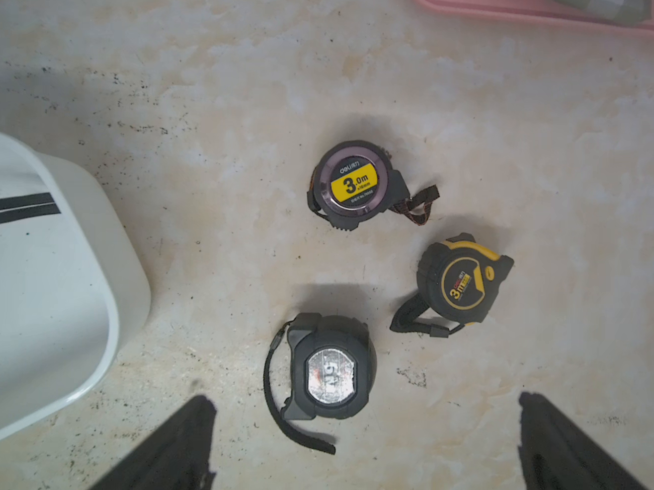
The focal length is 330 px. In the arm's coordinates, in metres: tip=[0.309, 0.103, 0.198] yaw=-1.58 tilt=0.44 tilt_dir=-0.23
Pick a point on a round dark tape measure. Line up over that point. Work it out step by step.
Round dark tape measure: at (460, 272)
Where the gripper would land: (348, 268)
Offset right in the picture ≈ 0.085 m
Offset up in the picture ≈ 0.003 m
Picture right, in the arm's axes = (cos(yaw), sin(yaw)) = (cos(-1.58), sin(-1.58)) = (-0.009, -1.000)
Picture up, in the arm's axes = (-sin(yaw), cos(yaw)) = (1.000, -0.009)
Move = offset right × picture right + offset up × picture up = 0.085 × (-0.009, -1.000) + 0.003 × (1.000, -0.009) = (0.002, -0.085) m
Goal = tip + move = (0.309, 0.103) + (0.002, -0.085) = (0.311, 0.018) m
Length of the move = √(0.002² + (-0.085)²) = 0.085 m
Lined up to begin with (within 0.02 m)? 0.085 ≥ 0.02, so no
